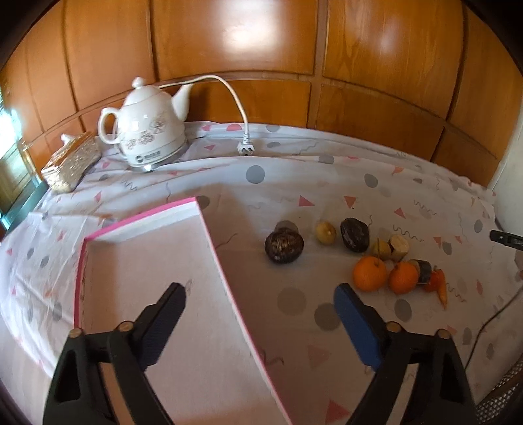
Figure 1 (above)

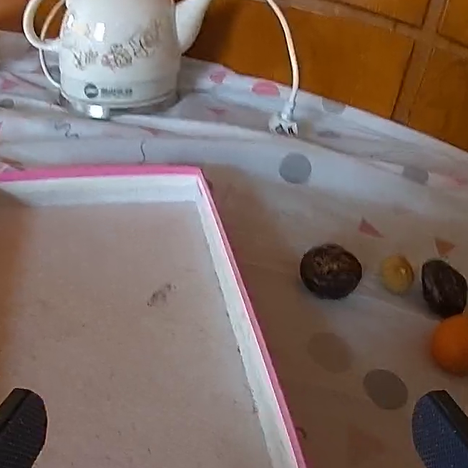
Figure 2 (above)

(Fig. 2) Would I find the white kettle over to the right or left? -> left
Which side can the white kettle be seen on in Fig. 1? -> left
